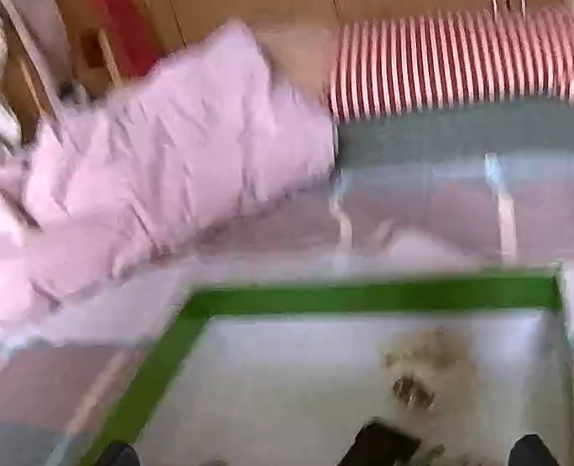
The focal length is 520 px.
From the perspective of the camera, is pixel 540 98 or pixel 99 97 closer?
pixel 540 98

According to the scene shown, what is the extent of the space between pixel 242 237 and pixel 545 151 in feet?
1.343

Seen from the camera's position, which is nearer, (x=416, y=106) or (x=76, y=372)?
(x=76, y=372)

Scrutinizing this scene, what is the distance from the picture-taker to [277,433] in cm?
33.7

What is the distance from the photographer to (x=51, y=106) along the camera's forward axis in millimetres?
856

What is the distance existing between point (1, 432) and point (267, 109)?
50.2cm

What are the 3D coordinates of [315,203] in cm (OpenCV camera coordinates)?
(3.5, -3.8, 65.1)

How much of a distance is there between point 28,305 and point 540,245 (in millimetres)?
573

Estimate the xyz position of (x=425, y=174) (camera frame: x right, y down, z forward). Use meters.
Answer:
(0.175, -0.077, 0.643)

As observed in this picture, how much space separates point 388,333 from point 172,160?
388mm

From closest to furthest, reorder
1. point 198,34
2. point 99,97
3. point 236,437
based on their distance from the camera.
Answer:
point 236,437
point 99,97
point 198,34

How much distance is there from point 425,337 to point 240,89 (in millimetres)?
474

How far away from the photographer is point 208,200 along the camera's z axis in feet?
2.059

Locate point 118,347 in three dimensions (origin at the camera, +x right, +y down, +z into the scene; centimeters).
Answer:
(-17.2, 11.2, 49.6)

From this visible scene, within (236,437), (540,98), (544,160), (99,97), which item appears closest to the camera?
(236,437)

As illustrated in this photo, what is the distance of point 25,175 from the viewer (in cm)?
69.1

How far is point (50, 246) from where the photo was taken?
1.897 ft

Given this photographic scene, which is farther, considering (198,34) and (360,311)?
(198,34)

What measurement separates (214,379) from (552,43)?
0.798 meters

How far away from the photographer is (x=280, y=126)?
667 millimetres

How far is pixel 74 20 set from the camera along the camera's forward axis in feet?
3.087

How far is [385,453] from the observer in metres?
0.268

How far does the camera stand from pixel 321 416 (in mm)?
341
